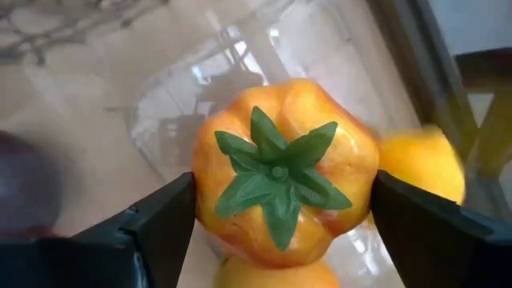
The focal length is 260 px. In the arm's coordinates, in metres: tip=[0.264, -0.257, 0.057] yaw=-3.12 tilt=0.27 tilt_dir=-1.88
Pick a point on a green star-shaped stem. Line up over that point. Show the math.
Green star-shaped stem: pixel (285, 186)
Going straight down, the gripper lands at: (282, 188)
Error right in the picture ≈ -0.002 m
Error up in the picture ≈ 0.005 m
Picture right, in the arm's axes = (cos(yaw), sin(yaw)) = (cos(-3.12), sin(-3.12)) = (-1.000, -0.022)
Picture up, in the arm's axes = (-sin(yaw), cos(yaw)) = (0.022, -1.000)
Move = error right · picture right + error up · picture up = -0.002 · (-1.000, -0.022) + 0.005 · (0.022, -1.000) = (0.002, -0.005) m
Goal = tip + move = (0.264, -0.257) + (0.002, -0.005) = (0.266, -0.262) m
Length of the move = √(0.002² + (-0.005)²) = 0.005 m
Lined up already (within 0.02 m)? 0.005 < 0.02, so yes
